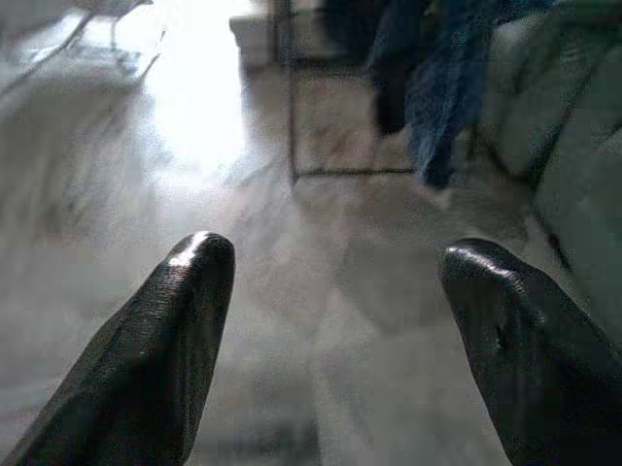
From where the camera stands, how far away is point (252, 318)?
2.793ft

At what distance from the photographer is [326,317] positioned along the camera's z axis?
0.867m

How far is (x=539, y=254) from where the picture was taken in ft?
3.388

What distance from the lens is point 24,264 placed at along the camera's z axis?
900 millimetres

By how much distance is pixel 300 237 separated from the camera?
1012 mm

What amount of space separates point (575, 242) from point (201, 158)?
3.414 ft

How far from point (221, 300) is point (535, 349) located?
64 mm

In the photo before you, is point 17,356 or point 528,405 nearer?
point 528,405

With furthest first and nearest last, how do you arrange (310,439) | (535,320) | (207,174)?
1. (207,174)
2. (310,439)
3. (535,320)

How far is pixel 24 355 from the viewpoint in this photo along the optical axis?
31.01 inches

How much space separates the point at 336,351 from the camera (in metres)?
0.819

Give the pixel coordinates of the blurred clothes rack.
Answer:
[293, 97]

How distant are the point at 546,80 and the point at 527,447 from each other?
1.204 metres

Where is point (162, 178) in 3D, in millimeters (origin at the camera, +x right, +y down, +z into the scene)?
(-439, -151, 1135)

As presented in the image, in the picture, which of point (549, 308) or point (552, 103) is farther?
point (552, 103)

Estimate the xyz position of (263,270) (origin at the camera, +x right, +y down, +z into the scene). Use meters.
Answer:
(-0.122, 0.094, 0.934)

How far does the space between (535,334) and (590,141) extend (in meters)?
1.061

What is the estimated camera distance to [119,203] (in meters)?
1.050
